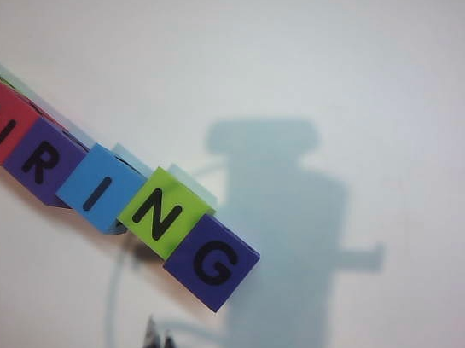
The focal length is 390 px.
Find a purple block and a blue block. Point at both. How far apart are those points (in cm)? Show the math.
Purple block: at (212, 260), depth ≈ 27.3 cm
Blue block: at (101, 186), depth ≈ 29.1 cm
Difference in the image plane ≈ 9.7 cm
Depth difference = 29.1 − 27.3 = 1.8 cm
Total distance = √(difference in the image plane² + depth difference²) = √(9.7² + 1.8²) = 9.9 cm
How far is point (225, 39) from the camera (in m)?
0.341
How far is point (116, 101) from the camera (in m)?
0.351
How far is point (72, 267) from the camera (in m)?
0.342
